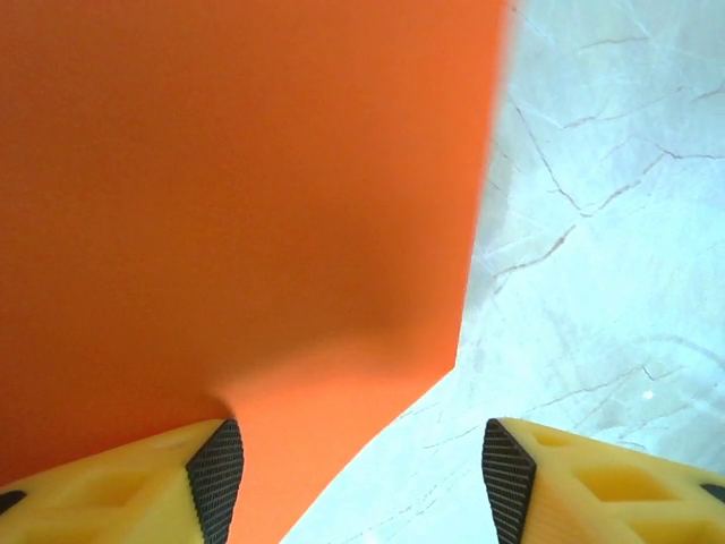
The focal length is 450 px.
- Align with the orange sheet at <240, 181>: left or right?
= left
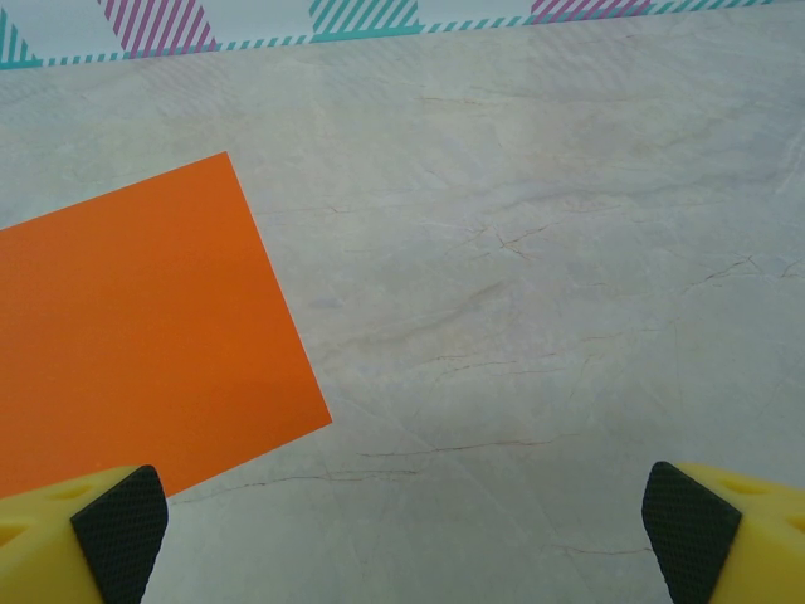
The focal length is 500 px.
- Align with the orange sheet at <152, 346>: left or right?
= left
